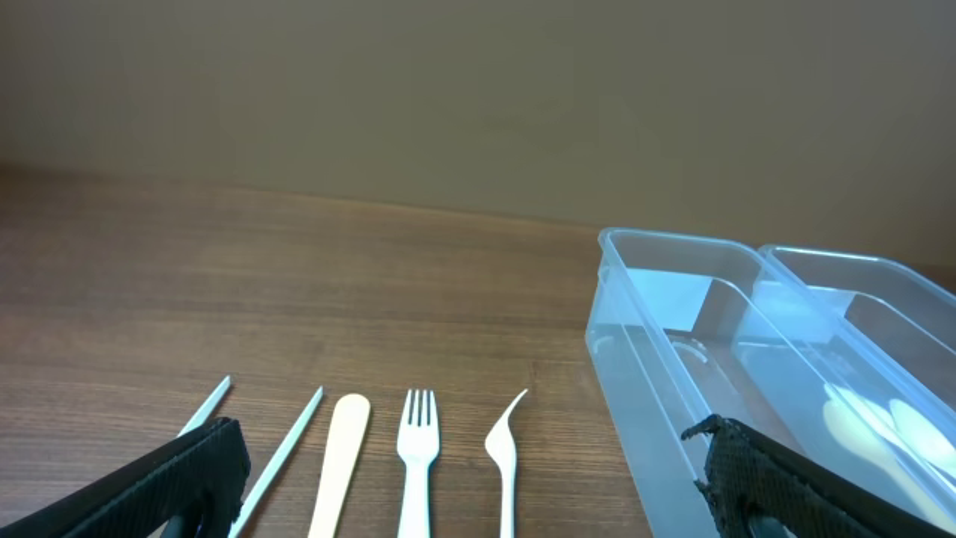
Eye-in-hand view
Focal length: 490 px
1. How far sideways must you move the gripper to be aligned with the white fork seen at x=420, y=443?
Lining my fingers up with the white fork seen at x=420, y=443 takes a sideways move of 1.4in left.
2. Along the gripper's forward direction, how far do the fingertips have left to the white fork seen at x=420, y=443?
The fingertips would draw level with the white fork seen at x=420, y=443 after a forward move of 6.0in.
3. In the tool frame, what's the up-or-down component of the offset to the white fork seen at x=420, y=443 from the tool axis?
In the wrist camera image, the vertical offset of the white fork seen at x=420, y=443 from the gripper's pointing line is 6.2in down.
